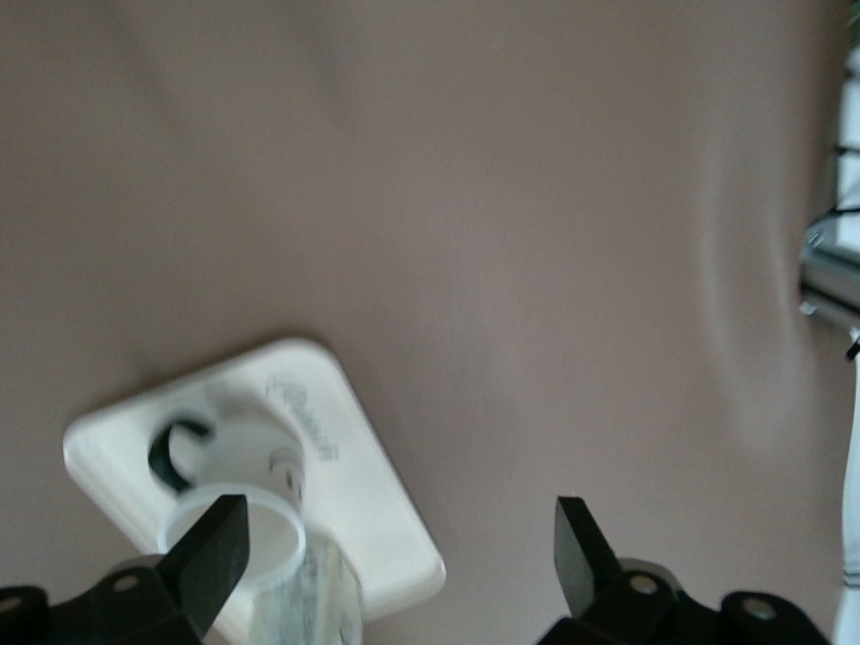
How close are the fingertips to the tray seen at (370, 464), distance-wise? 285 mm
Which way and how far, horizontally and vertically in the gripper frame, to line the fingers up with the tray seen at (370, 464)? left: 45 mm; down: 77 mm
